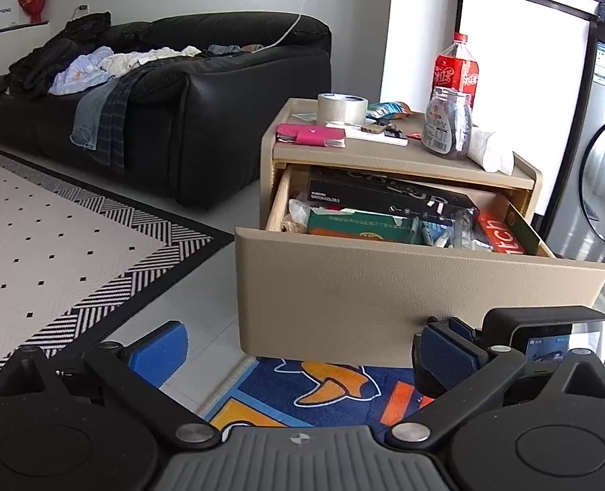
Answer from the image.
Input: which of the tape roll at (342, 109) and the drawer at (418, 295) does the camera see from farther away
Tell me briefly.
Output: Farther: the tape roll
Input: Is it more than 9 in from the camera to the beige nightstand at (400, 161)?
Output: yes
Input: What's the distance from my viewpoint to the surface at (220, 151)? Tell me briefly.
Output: The surface at (220, 151) sits about 44.7 in away.
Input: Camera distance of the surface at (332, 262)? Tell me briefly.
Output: Looks like 12.8 in.
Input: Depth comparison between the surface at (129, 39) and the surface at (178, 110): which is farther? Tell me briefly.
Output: The surface at (129, 39) is the farther one.
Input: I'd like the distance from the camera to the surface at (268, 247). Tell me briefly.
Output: Its depth is about 12.7 in.
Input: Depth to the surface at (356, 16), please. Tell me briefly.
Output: I'd estimate 65.0 in.
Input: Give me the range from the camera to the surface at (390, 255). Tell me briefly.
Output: Depth: 12.5 in.
